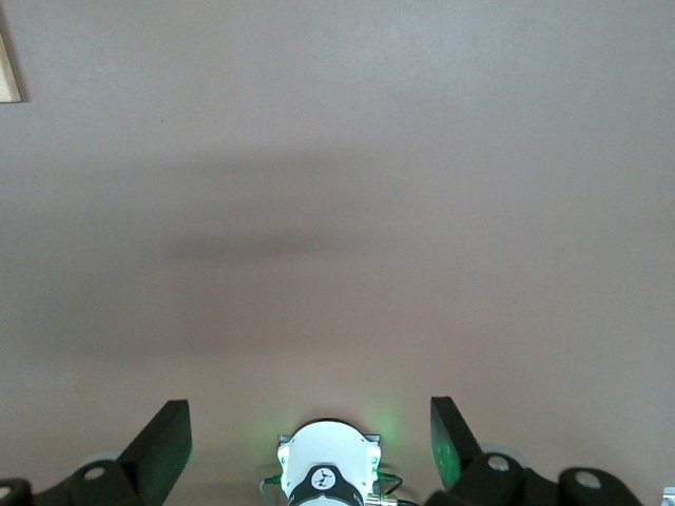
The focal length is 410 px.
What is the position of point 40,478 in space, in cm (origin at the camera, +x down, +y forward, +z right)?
(43.9, 79.5, -58.8)

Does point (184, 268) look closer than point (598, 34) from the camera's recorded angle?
No

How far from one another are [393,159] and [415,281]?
0.188 m

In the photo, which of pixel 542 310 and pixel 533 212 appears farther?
pixel 542 310

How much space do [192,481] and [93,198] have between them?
1.862 feet

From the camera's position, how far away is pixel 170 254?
0.616m

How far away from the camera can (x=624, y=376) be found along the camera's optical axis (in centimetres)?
67.6

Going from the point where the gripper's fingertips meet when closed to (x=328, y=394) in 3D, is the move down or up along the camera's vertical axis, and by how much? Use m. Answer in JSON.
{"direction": "down", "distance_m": 0.183}

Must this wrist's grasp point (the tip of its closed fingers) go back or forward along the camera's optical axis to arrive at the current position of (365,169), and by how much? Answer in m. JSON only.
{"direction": "forward", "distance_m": 0.399}

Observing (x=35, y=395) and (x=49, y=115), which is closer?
(x=49, y=115)

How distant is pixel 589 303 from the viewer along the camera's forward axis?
0.629 meters

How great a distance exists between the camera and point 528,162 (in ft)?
1.818

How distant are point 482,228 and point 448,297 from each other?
0.392 ft

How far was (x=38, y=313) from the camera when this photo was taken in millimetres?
659

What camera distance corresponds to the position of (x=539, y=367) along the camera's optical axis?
674 millimetres

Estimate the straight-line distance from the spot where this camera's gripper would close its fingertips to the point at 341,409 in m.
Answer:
0.592

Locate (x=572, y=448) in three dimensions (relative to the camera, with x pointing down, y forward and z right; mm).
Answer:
(354, 737, 423)

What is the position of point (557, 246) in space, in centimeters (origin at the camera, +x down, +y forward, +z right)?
(-1.3, 59.6, 31.9)

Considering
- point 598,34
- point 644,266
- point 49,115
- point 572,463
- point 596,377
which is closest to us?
point 598,34

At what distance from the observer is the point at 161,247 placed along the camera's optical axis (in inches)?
24.09

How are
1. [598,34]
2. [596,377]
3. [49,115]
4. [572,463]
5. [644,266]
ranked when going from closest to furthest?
[598,34] < [49,115] < [644,266] < [596,377] < [572,463]

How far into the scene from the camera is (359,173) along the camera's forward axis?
56.5 centimetres

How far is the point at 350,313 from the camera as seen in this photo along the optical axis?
64.6 centimetres

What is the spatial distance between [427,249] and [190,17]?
437mm

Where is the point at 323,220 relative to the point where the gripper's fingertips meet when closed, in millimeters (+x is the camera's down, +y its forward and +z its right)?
(-109, 428, -13)

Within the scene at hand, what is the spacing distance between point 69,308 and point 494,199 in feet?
2.233

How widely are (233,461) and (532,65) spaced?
2.668 feet
